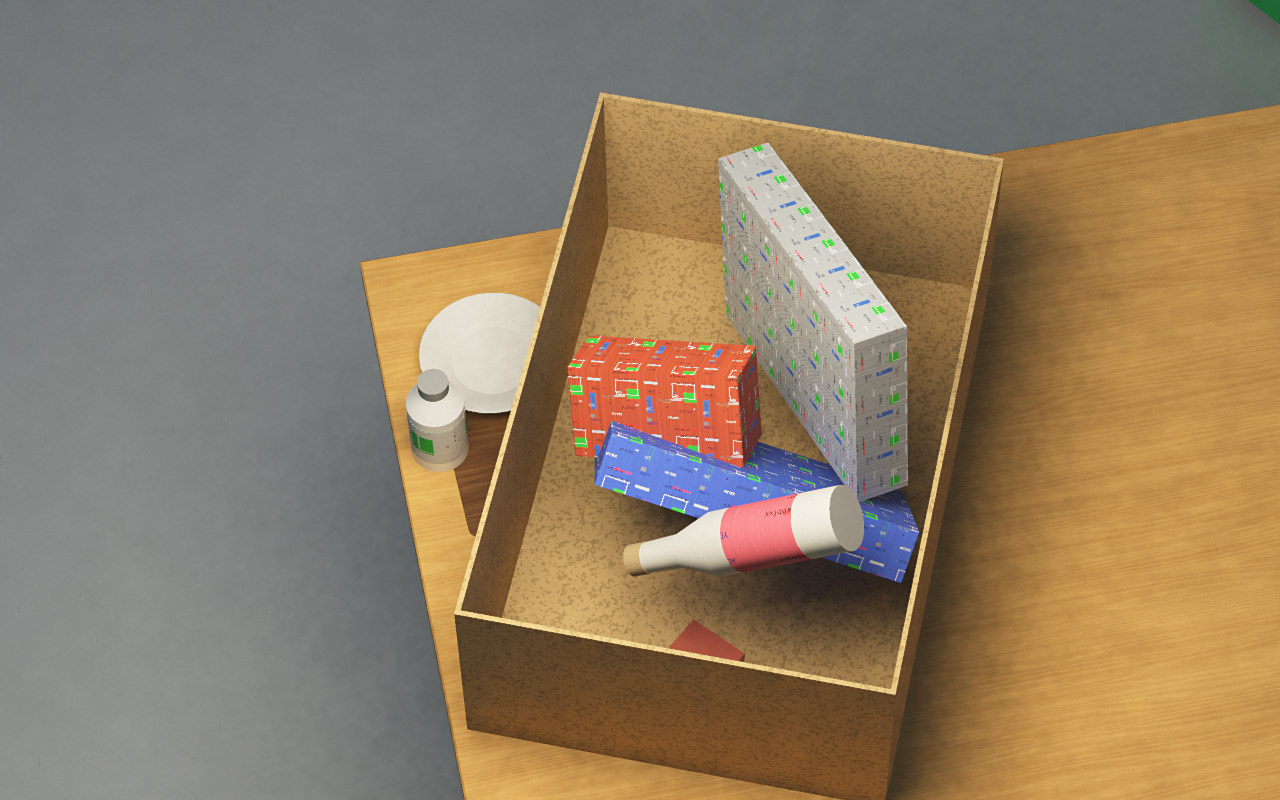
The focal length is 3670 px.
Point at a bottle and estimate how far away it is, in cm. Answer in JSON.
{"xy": [437, 422], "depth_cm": 355.4}
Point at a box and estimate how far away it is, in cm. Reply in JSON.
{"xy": [815, 321], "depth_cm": 335.5}
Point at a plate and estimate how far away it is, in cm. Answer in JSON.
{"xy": [481, 347], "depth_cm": 370.0}
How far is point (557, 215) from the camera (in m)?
4.716
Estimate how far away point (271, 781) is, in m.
4.279
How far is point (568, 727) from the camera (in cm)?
342.1
